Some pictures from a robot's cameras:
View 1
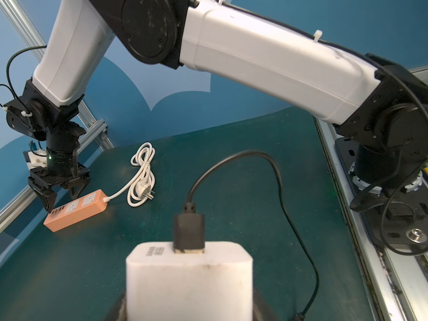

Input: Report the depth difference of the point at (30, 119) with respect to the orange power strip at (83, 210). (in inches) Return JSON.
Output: {"answer_in": -3.4}
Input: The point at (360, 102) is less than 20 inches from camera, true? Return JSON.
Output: {"answer": true}
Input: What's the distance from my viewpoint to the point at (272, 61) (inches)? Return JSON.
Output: {"answer_in": 8.1}
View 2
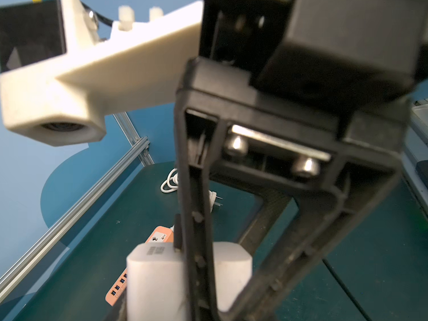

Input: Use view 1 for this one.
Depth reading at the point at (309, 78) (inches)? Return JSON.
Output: {"answer_in": 8.3}
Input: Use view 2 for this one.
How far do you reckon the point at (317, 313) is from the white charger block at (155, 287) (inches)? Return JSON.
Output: {"answer_in": 10.0}
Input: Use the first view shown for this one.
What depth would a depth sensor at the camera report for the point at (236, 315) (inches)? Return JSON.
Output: {"answer_in": 2.5}
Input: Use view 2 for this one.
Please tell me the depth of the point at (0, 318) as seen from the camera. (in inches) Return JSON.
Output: {"answer_in": 12.9}
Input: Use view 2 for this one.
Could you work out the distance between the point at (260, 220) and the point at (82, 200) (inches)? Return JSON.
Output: {"answer_in": 22.4}
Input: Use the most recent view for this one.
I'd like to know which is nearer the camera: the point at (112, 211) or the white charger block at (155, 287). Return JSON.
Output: {"answer": "white charger block at (155, 287)"}
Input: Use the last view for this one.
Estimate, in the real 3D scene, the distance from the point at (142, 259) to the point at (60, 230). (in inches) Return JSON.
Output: {"answer_in": 21.3}
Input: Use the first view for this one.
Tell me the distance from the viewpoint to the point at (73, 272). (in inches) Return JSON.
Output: {"answer_in": 11.9}
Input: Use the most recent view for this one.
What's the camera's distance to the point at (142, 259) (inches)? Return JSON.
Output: {"answer_in": 2.5}
